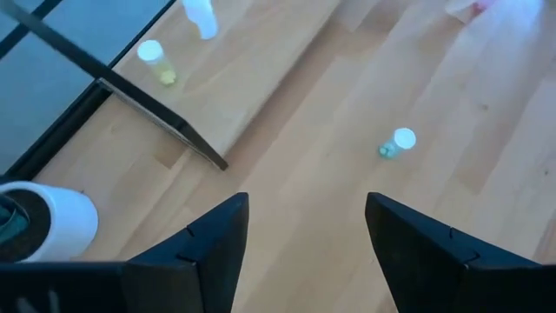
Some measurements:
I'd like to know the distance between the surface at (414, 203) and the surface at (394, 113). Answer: 13.5 centimeters
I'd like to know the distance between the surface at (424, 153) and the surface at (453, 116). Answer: 7.7 centimeters
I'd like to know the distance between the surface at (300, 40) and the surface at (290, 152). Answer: 15.8 centimeters
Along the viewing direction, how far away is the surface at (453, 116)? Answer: 42.1 centimeters
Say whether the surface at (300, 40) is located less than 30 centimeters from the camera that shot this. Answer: nope
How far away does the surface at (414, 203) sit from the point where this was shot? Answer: 39.0 centimeters
